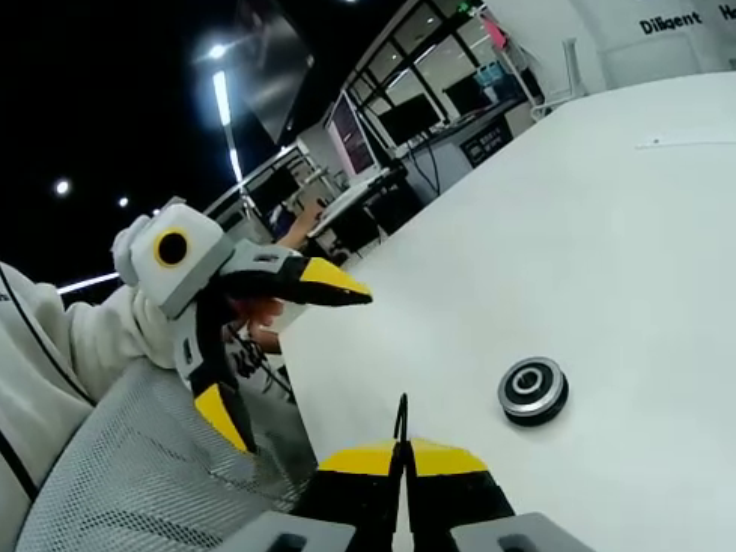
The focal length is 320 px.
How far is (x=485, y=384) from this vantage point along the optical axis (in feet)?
0.677

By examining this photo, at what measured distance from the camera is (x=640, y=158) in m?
0.291

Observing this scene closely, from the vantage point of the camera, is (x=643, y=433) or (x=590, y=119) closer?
(x=643, y=433)

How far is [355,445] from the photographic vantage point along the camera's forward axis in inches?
9.23

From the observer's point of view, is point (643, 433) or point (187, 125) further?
point (187, 125)

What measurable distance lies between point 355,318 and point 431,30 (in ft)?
13.396

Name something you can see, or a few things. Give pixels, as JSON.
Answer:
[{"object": "wall sign", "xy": [681, 23]}]

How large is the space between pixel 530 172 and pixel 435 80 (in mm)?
3955

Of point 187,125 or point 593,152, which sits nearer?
point 593,152

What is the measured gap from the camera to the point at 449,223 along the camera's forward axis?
0.531m

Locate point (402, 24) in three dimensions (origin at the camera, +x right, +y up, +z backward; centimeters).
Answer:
(36.6, 330.0, -320.2)

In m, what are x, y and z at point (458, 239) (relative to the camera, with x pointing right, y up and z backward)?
(0.130, 0.053, -0.446)

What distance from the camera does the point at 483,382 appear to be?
20.9 cm

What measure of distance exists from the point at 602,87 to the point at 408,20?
2.989 meters

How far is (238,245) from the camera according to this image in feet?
0.798

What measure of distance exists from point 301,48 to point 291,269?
0.589 metres

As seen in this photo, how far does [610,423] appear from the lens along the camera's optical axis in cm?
11.9

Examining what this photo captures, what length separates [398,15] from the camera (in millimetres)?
2982
